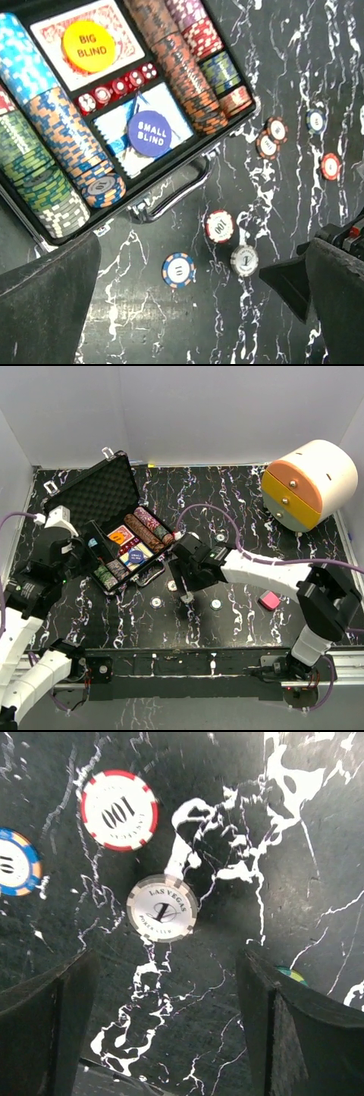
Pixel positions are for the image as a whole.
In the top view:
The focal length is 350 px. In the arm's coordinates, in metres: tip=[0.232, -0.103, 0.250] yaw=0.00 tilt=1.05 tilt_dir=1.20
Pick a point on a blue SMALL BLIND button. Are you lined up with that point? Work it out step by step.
Blue SMALL BLIND button: pixel (149, 134)
Where the gripper would land if lowered straight down: (75, 228)
Gap right in the picture ≈ 0.060 m
Gap up in the picture ≈ 0.094 m
Picture right, in the arm's axes = (cos(yaw), sin(yaw)) = (cos(0.00), sin(0.00)) = (1.000, 0.000)
Picture up, in the arm's axes = (-sin(yaw), cos(yaw)) = (0.000, 1.000)
Move = gap right × picture right + gap up × picture up = 0.060 × (1.000, 0.000) + 0.094 × (0.000, 1.000) = (0.060, 0.094) m
Goal = tip + move = (0.232, -0.103) + (0.060, 0.094) = (0.292, -0.009) m
Length of the move = √(0.060² + 0.094²) = 0.112 m
Lined up (within 0.02 m)? 0.112 ≥ 0.02, so no
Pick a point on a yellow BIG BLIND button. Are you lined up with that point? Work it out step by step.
Yellow BIG BLIND button: pixel (87, 45)
Where the gripper would land if lowered straight down: (75, 228)
Gap right in the picture ≈ -0.001 m
Gap up in the picture ≈ 0.172 m
Picture right, in the arm's axes = (cos(yaw), sin(yaw)) = (cos(0.00), sin(0.00)) = (1.000, 0.000)
Picture up, in the arm's axes = (-sin(yaw), cos(yaw)) = (0.000, 1.000)
Move = gap right × picture right + gap up × picture up = -0.001 × (1.000, 0.000) + 0.172 × (0.000, 1.000) = (-0.001, 0.172) m
Goal = tip + move = (0.232, -0.103) + (-0.001, 0.172) = (0.231, 0.069) m
Length of the move = √((-0.001)² + 0.172²) = 0.172 m
Lined up (within 0.02 m)? 0.172 ≥ 0.02, so no
